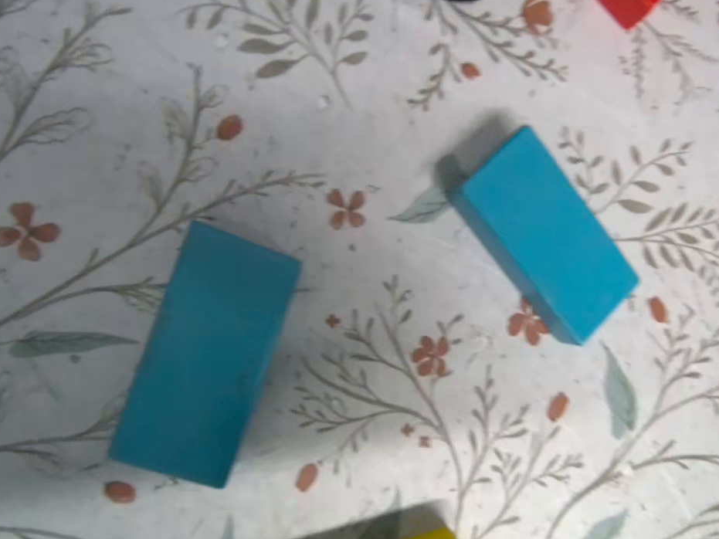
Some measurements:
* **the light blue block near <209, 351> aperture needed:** 29 mm
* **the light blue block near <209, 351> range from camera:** 133 mm
